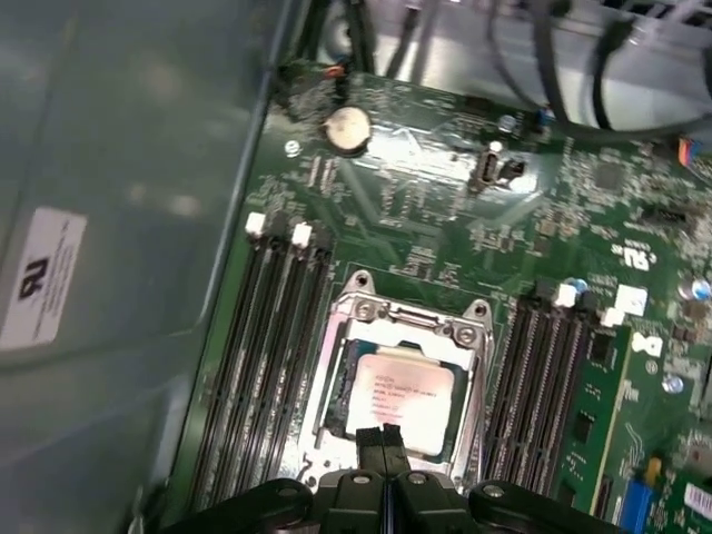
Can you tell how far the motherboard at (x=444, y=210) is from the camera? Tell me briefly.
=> I'd estimate 0.204 m.
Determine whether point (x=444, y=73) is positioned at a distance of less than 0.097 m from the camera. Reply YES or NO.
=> NO
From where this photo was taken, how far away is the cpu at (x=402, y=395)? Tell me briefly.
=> Roughly 0.192 m.
